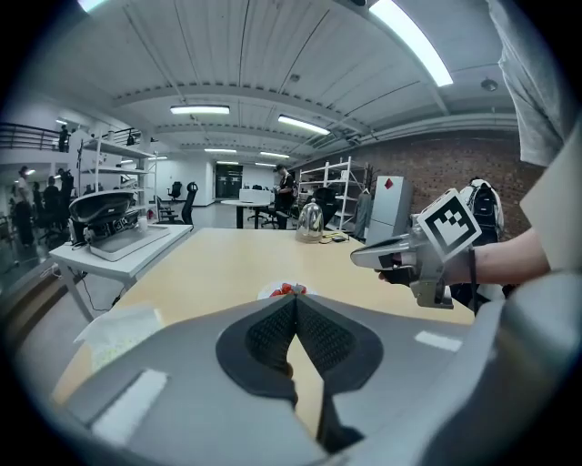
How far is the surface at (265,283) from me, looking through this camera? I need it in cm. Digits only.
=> 38.2
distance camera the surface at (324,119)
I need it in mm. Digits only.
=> 2757
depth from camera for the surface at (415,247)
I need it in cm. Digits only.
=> 15.0
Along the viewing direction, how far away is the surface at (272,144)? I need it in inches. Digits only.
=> 183.7
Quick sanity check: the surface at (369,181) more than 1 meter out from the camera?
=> Yes
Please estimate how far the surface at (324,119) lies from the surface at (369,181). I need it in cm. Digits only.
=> 186.2
